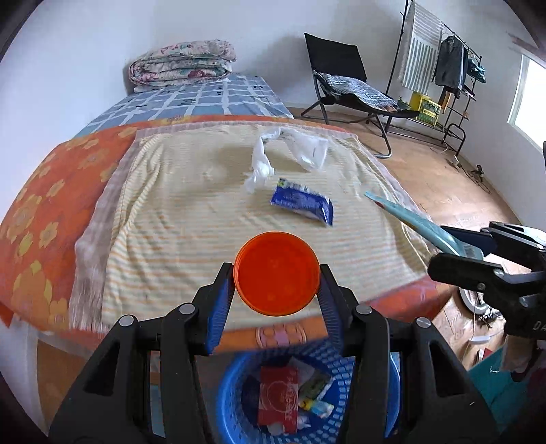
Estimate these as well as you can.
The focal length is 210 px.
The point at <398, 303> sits 9.4 inches from the camera.
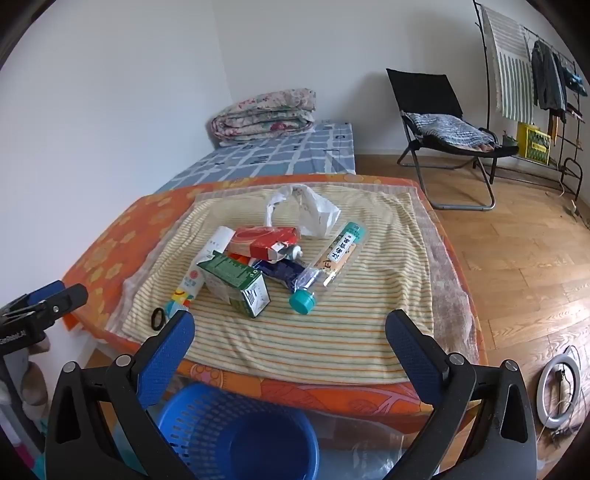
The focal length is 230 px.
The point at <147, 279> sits 15.3 inches from the camera.
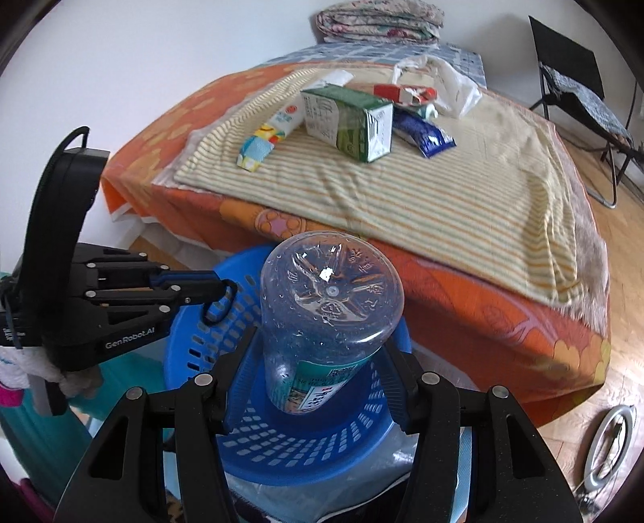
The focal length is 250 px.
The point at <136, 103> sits 21.3 inches from the camera.
